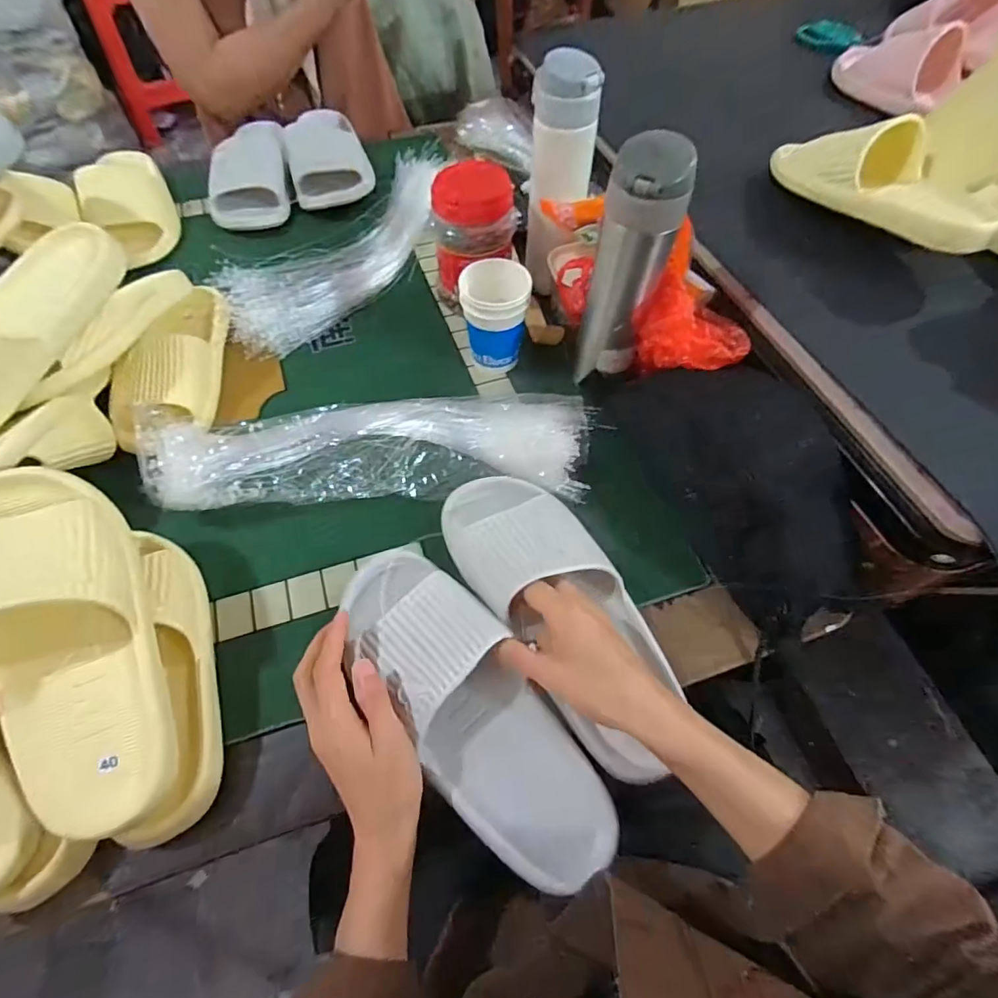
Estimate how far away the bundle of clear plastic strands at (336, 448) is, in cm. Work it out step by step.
Edges: (138, 459), (584, 448)
Physical span across the view: about 41.6 cm
Span in pixels = sqrt((584 - 138)^2 + (459 - 448)^2) = 446 px
Focal length: about 520 px
Depth = focal length * physical span / span in pixels = 520 * 41.6 / 446 = 48.5 cm
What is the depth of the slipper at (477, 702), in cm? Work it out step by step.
Edges: (374, 556), (580, 889)
Physical span across the view: about 28.6 cm
Span in pixels = sqrt((580 - 374)^2 + (889 - 556)^2) = 392 px
Depth = focal length * physical span / span in pixels = 520 * 28.6 / 392 = 37.9 cm
